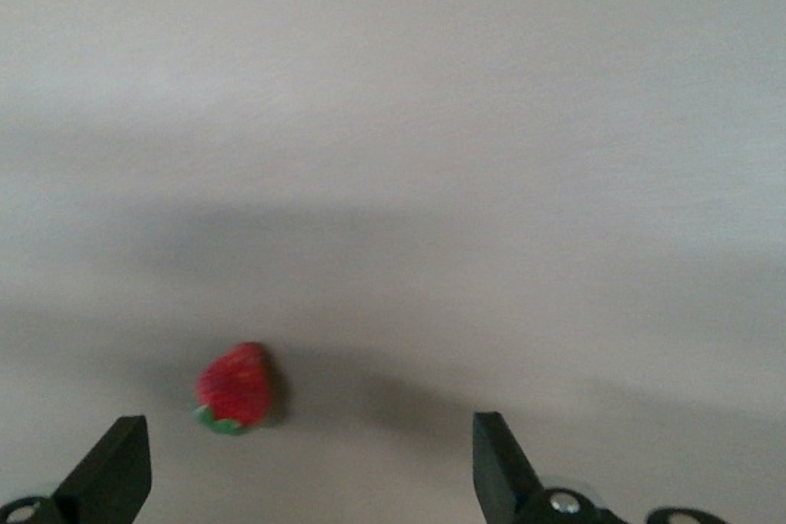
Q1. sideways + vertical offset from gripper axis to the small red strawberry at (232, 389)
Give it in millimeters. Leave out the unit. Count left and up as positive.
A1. (38, -20)

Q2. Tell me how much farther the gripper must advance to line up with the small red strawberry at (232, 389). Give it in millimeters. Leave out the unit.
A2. 70

